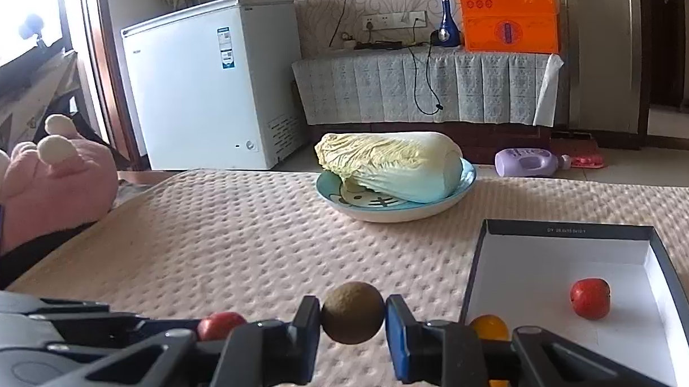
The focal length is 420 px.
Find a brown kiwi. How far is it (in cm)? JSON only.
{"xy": [353, 320], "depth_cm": 13.6}
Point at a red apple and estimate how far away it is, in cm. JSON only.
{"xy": [590, 298], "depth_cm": 27.9}
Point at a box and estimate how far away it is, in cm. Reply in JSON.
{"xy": [679, 298], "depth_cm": 24.0}
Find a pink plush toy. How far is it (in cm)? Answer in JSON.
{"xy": [27, 189], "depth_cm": 48.6}
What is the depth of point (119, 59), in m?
2.13
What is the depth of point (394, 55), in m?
1.76
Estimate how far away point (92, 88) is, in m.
2.14
